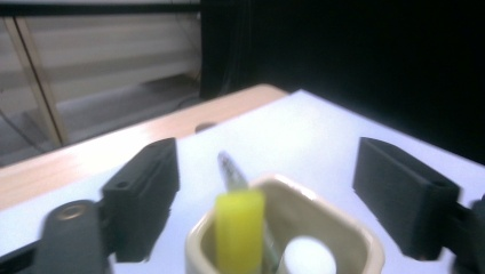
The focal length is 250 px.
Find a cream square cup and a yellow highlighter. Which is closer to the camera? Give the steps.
Cream square cup: pixel (300, 214), depth ≈ 15.8 cm
Yellow highlighter: pixel (239, 204), depth ≈ 11.7 cm
Comparison: 11.7 < 15.8
Closer to the camera: yellow highlighter
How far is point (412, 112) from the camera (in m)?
0.73
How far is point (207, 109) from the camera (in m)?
0.49
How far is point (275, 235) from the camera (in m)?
0.18
